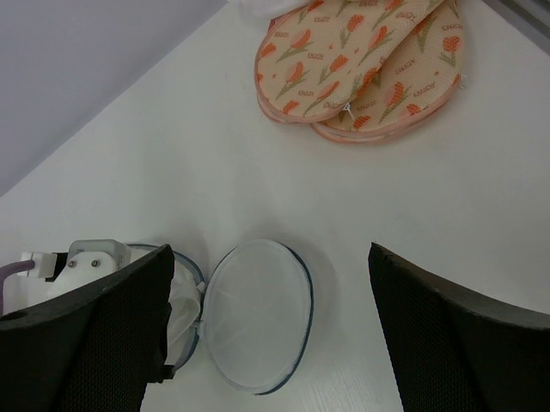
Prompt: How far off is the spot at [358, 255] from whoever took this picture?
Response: 34.9cm.

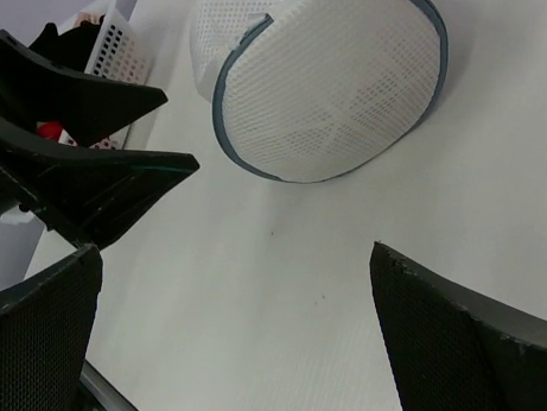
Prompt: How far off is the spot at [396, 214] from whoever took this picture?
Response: 34.0cm.

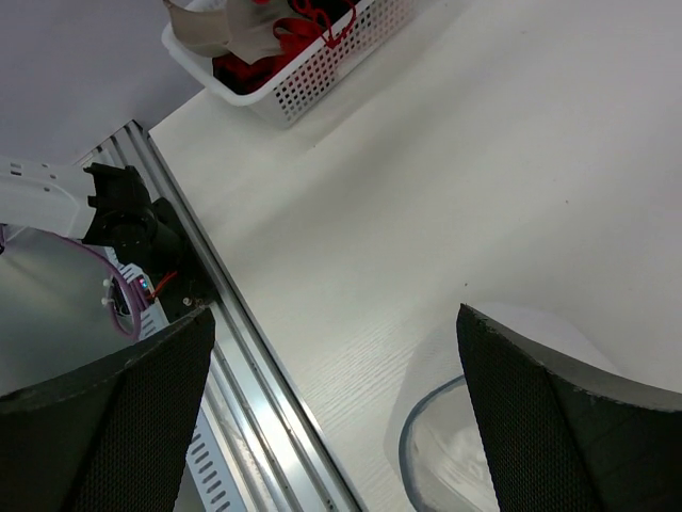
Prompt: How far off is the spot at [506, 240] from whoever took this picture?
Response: 43.3cm.

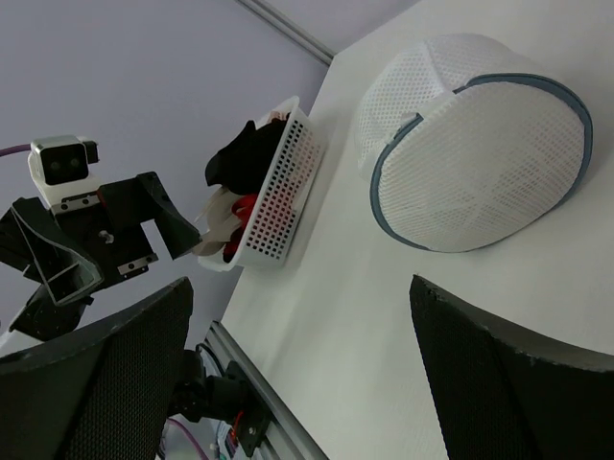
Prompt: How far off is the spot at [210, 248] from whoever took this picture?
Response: 70.4cm.

